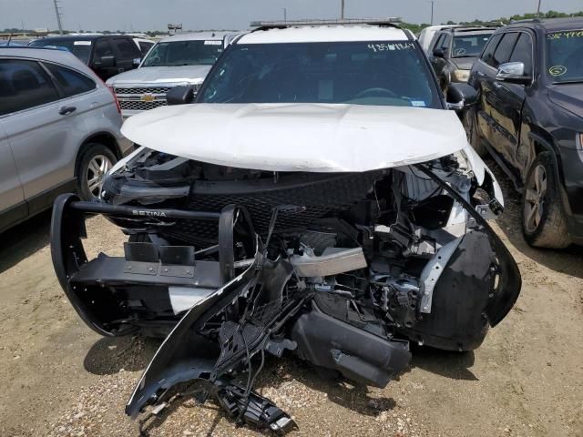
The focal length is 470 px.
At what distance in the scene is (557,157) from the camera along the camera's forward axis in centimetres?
379

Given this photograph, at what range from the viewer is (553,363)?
9.37 feet

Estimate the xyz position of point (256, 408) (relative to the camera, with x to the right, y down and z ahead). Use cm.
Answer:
(-18, 95, 237)

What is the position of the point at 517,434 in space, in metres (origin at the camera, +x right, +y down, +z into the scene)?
(1.13, 1.08, 2.36)

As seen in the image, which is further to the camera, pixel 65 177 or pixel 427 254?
pixel 65 177

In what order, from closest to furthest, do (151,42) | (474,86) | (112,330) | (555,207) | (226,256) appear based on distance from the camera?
(226,256) → (112,330) → (555,207) → (474,86) → (151,42)

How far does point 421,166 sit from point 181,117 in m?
1.46

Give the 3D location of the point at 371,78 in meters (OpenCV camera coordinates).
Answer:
(0.62, -1.10, 3.72)

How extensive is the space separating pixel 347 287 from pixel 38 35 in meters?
26.4

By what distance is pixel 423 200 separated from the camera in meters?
2.86

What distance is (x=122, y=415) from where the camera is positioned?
253 centimetres

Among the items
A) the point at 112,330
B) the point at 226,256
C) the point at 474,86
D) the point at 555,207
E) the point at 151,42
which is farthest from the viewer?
the point at 151,42

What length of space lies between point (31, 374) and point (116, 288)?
922mm

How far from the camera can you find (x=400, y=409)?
8.29 feet

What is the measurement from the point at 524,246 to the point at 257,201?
293 centimetres

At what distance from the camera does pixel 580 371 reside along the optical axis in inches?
110

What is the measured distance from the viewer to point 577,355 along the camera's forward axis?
2922 mm

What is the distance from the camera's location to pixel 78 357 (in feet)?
9.93

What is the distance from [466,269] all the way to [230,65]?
2.70 m

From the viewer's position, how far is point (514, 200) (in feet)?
17.5

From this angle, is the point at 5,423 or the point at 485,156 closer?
the point at 5,423

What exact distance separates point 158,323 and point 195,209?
0.68 metres

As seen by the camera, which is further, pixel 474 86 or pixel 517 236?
pixel 474 86
